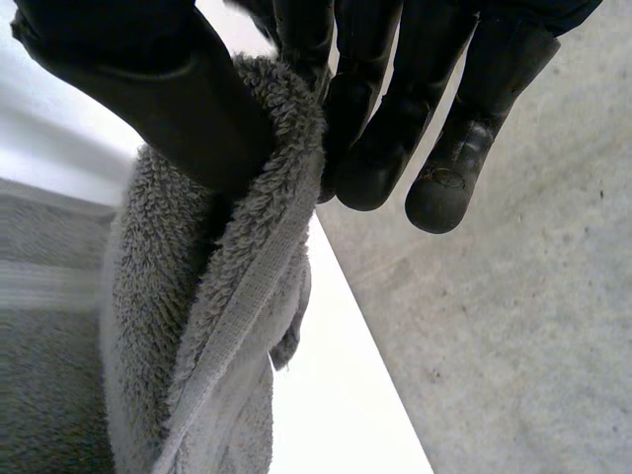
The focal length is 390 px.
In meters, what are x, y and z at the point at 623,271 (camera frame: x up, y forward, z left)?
(-0.052, 0.540, -0.436)

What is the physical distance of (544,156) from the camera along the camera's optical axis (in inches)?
24.32

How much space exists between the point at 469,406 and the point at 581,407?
15.0cm

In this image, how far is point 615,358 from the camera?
1.733 ft

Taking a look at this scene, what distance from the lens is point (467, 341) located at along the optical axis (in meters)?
0.63

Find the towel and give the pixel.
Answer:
(197, 336)

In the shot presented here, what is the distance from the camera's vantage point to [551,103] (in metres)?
0.63

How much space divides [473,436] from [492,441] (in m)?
0.03

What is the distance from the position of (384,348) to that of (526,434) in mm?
244

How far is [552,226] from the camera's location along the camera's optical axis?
1.954ft

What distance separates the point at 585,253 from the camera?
22.33 inches

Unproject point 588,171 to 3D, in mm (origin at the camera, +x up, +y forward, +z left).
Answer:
(95, 584, -417)

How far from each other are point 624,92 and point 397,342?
20.67 inches

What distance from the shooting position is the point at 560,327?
1.861ft

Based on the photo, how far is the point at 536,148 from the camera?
0.63 m
